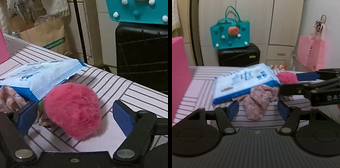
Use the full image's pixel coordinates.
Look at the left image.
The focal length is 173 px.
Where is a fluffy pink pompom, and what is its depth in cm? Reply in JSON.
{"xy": [73, 113], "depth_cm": 14.4}
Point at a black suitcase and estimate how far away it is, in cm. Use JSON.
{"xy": [153, 55], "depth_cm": 67.5}
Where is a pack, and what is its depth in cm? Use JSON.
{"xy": [42, 76], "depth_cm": 17.8}
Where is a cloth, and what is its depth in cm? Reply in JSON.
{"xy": [7, 98], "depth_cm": 16.7}
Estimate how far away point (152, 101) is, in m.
0.18
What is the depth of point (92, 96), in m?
0.16
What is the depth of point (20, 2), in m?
1.39
